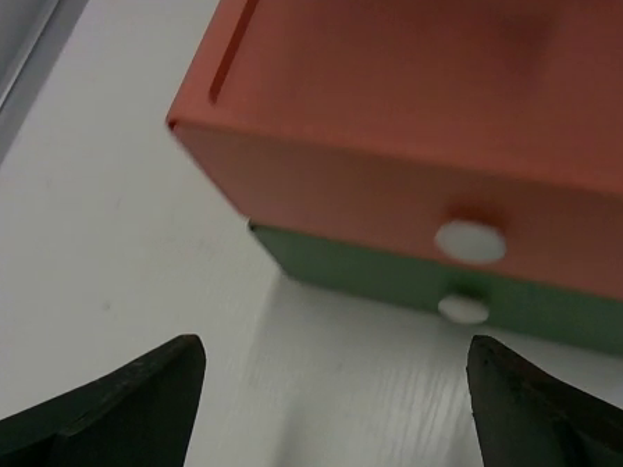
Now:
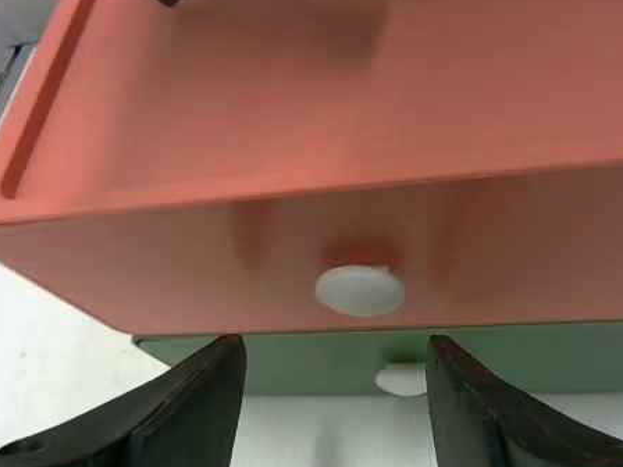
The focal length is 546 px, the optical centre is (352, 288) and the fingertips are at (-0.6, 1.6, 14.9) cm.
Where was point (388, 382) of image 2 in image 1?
[447, 308]
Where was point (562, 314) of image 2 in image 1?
[618, 290]
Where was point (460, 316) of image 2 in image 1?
[536, 275]
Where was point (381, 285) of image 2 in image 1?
[490, 242]
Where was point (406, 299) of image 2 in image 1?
[505, 256]
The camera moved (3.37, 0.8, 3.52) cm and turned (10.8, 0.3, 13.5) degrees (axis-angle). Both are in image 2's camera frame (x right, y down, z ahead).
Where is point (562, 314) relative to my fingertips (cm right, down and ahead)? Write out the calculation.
Match in image 1: (618, 290)
Lens distortion: small
Corrected for the turn = (618, 290) rotated by (-10.8, -0.3, -13.5) degrees = (622, 330)
Shift in x = 622 − 562 = 60 px
Pixels from centre = 622 − 352 = 270 px
Depth = (focal length × move right − pixels from centre × move ahead) / shift = (546 × 3.37 − 270 × 3.52) / 60 = (1840.02 − 950.4) / 60 = 889.62 / 60 = 14.8 cm
Right of the camera = (x − centre x) × depth / focal length = (562 − 352) × 14.8 / 546 = 5.7 cm
Down from the camera = (y − centre y) × depth / focal length = (314 − 288) × 14.8 / 546 = 0.7 cm
Offset = (right, down, depth) − fingertips = (5.7, 0.7, 14.8) − (-0.6, 1.6, 14.9) = (6.3, -0.9, -0.1) cm
Between the fingers? no
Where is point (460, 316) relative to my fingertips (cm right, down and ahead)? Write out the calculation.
Match in image 1: (536, 275)
Lens distortion: small
Corrected for the turn = (536, 275) rotated by (-10.8, -0.3, -13.5) degrees = (538, 335)
Shift in x = 538 − 460 = 78 px
Pixels from centre = 538 − 352 = 186 px
Depth = (focal length × move right − pixels from centre × move ahead) / shift = (546 × 3.37 − 186 × 3.52) / 78 = (1840.02 − 654.72) / 78 = 1185.3 / 78 = 15.2 cm
Right of the camera = (x − centre x) × depth / focal length = (460 − 352) × 15.2 / 546 = 3.0 cm
Down from the camera = (y − centre y) × depth / focal length = (316 − 288) × 15.2 / 546 = 0.8 cm
Offset = (right, down, depth) − fingertips = (3.0, 0.8, 15.2) − (-0.6, 1.6, 14.9) = (3.6, -0.8, 0.3) cm
Between the fingers? maybe
